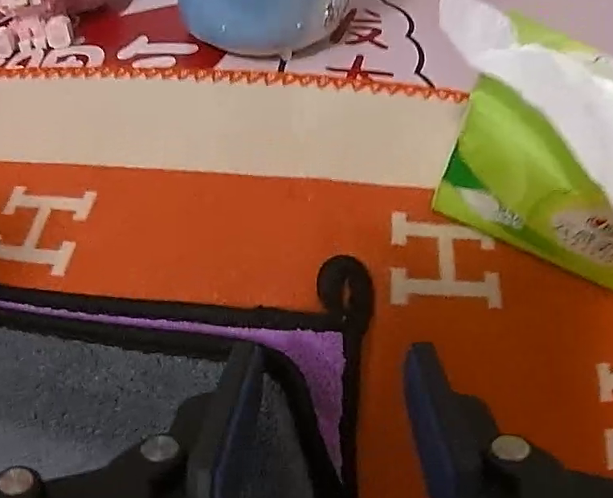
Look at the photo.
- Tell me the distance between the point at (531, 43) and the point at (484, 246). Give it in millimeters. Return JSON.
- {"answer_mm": 87}
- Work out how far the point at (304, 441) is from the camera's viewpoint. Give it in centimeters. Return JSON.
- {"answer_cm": 13.7}
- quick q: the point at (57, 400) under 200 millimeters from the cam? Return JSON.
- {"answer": true}
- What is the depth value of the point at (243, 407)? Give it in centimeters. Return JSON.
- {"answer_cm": 9.1}
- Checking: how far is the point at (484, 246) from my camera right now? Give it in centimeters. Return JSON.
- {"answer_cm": 20.0}
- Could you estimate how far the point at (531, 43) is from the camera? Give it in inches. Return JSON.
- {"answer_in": 6.5}
